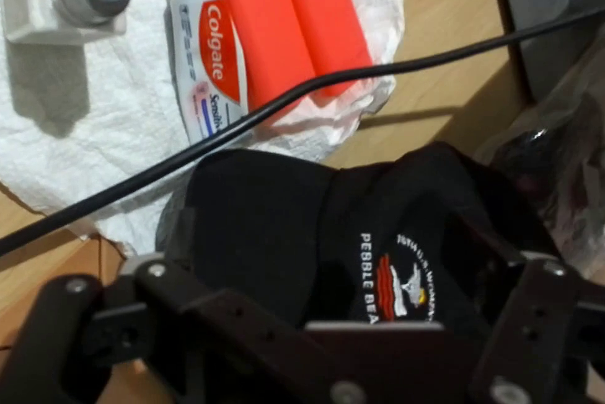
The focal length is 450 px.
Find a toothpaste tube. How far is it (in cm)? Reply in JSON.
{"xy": [209, 54], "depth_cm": 22.1}
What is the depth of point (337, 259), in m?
0.219
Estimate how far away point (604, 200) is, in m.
0.453
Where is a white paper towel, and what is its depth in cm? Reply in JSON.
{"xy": [66, 111], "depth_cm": 19.8}
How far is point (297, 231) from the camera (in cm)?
22.9
